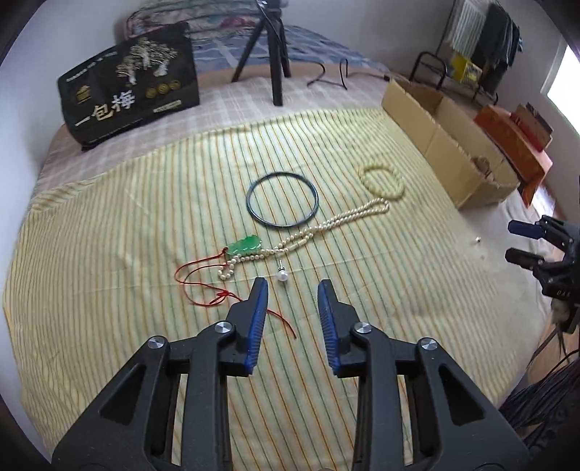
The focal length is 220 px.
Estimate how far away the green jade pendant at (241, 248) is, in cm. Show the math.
Physical size ≈ 3.0 cm
Edge pixels: (228, 254), (260, 240)
Size in the image = √((260 − 228)² + (254 − 240)²) = 35 px
Distance from the camera = focal length × physical size ÷ size in the image = 220 × 3.0 ÷ 35 = 18.9 cm
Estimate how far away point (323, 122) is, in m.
0.295
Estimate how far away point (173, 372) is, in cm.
6.1
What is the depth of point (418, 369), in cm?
5.7
